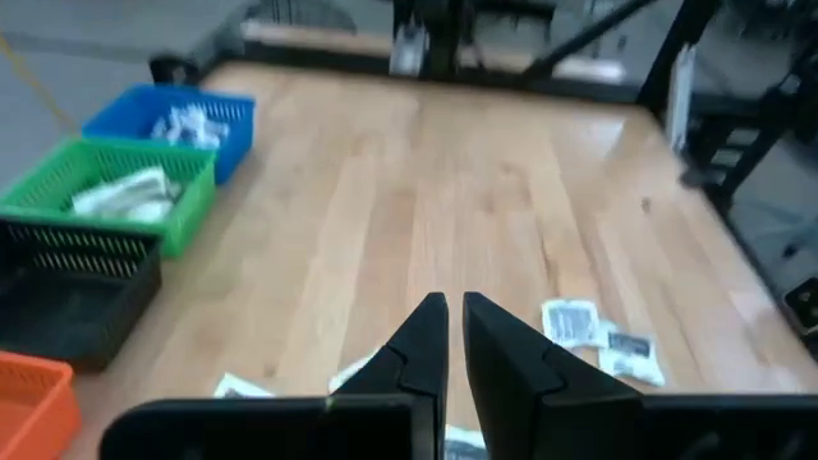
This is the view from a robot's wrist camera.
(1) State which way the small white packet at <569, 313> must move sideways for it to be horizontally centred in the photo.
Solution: left
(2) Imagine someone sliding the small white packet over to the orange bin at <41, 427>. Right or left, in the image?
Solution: left
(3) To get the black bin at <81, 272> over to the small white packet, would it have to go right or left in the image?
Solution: right
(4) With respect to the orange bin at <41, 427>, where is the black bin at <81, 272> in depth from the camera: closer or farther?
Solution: farther
